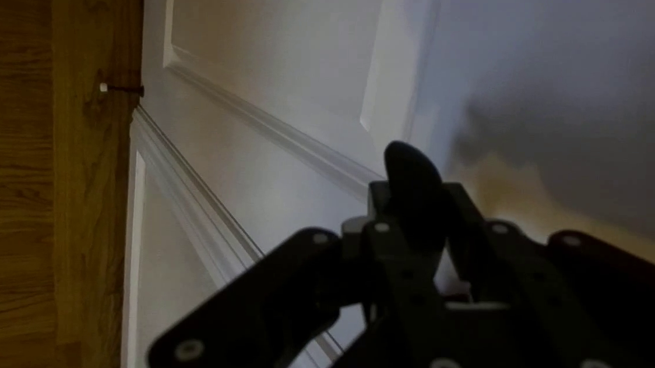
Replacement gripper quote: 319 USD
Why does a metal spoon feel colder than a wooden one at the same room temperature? Metal conducts heat away from your hand faster than wood does.
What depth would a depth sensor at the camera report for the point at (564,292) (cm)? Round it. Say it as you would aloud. nine centimetres
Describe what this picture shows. A sideways, dim view of white panelled woodwork, probably doors, beside a brown wood floor, with a dark gripper in the foreground.
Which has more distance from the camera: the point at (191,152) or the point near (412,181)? the point at (191,152)
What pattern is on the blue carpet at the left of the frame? There's no blue carpet there; it's a brown wooden floor.
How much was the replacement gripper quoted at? It was quoted at 319 USD.
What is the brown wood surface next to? It's next to the white panelled surface.
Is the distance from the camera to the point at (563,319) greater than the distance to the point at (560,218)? no
